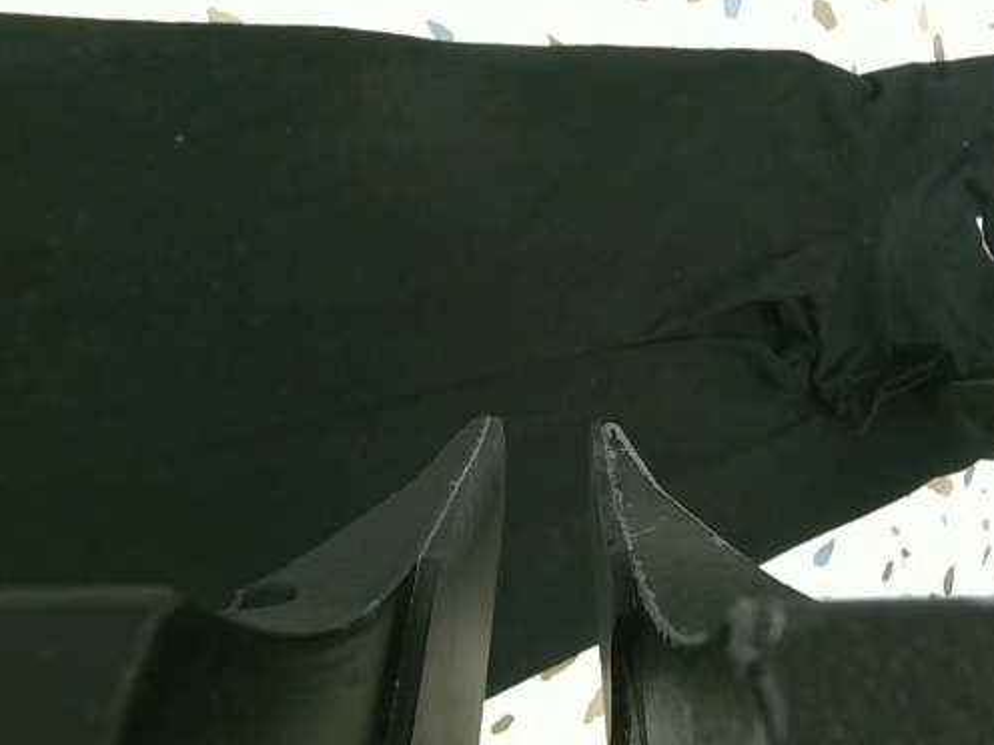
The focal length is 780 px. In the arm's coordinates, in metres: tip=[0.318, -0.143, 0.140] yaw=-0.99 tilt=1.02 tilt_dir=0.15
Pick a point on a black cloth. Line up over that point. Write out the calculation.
Black cloth: at (247, 259)
Spot straight below the gripper: (335, 392)
Error right in the image ≈ -0.027 m
Error up in the image ≈ 0.042 m
Image right, in the arm's axes = (cos(yaw), sin(yaw)) = (cos(-0.99), sin(-0.99)) = (0.549, -0.836)
Image up, in the arm's axes = (-sin(yaw), cos(yaw)) = (0.836, 0.549)
Move = error right * image right + error up * image up = -0.027 * (0.549, -0.836) + 0.042 * (0.836, 0.549) = (0.020, 0.046) m
New position = tip + move = (0.318, -0.143) + (0.020, 0.046) = (0.338, -0.097) m
Distance to move = sqrt(0.020^2 + 0.046^2) = 0.050 m
Lined up already (within 0.02 m)? 0.050 >= 0.02, so no
